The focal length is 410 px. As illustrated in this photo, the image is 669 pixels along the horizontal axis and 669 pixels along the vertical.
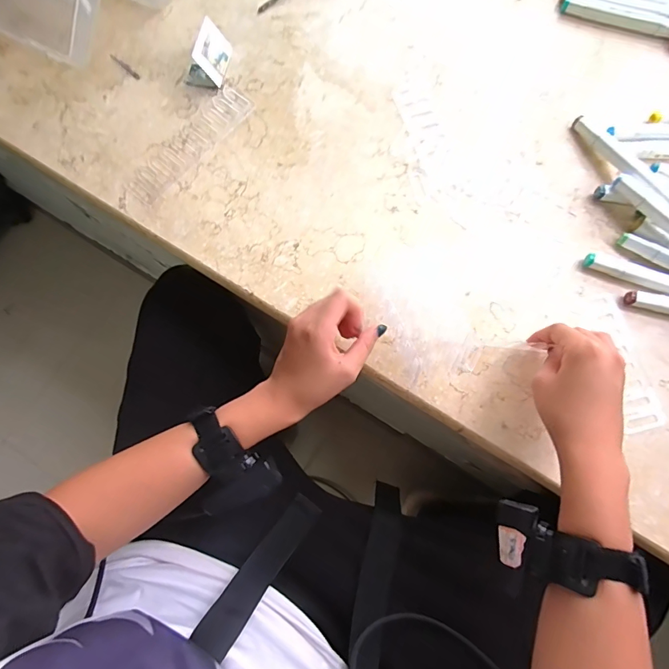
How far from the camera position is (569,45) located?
0.525m

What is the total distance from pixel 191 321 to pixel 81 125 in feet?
0.854

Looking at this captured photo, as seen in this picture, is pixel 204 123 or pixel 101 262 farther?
pixel 101 262

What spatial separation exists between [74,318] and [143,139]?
2.465ft

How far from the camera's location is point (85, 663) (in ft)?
0.719

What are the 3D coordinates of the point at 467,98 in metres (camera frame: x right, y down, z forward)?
(0.158, -0.282, 0.503)

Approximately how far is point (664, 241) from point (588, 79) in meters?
0.231

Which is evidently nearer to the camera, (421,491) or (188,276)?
(188,276)

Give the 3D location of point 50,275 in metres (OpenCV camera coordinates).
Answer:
(-0.720, -0.149, 1.025)

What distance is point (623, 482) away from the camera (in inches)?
12.11

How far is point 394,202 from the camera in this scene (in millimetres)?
466

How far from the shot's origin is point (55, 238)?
1.036 meters

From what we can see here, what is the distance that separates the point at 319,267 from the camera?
0.445 meters

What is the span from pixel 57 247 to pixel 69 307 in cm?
15.5

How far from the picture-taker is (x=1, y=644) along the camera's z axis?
0.206m

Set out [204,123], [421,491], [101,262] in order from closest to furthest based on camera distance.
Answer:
[204,123] → [421,491] → [101,262]

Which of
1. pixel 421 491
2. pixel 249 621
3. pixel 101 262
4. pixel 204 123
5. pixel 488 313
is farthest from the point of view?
pixel 101 262

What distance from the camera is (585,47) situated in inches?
20.65

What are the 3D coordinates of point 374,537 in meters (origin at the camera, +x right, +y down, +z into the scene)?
(0.041, 0.214, 0.429)

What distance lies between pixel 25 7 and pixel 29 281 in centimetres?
70.8

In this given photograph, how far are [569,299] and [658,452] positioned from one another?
0.556 ft

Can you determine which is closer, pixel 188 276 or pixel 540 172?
pixel 540 172

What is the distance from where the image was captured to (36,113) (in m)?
0.487
